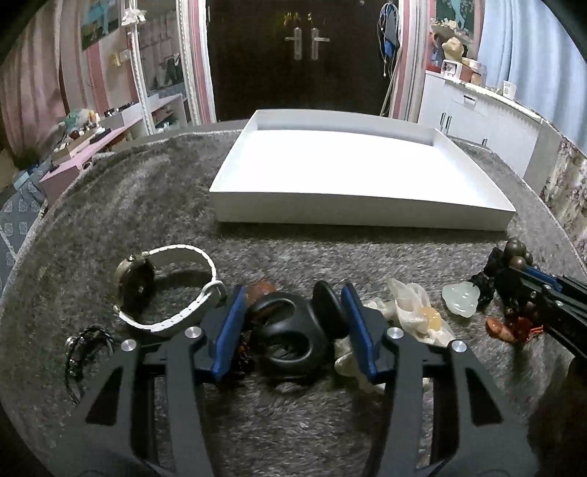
What is the true 3D distance from pixel [407, 61] to pixel [419, 232]? (in inches) Just the number.
=> 69.9
Which is closer: pixel [190, 160], pixel [419, 232]?
=> pixel [419, 232]
When you look at this picture and think about how far things are from the camera, which would you say is nearer, pixel [226, 107] or pixel [374, 214]?
=> pixel [374, 214]
Not the pixel distance, the real one: how far is pixel [374, 214] from pixel [190, 160]? (in inches) Just the number.
=> 9.8
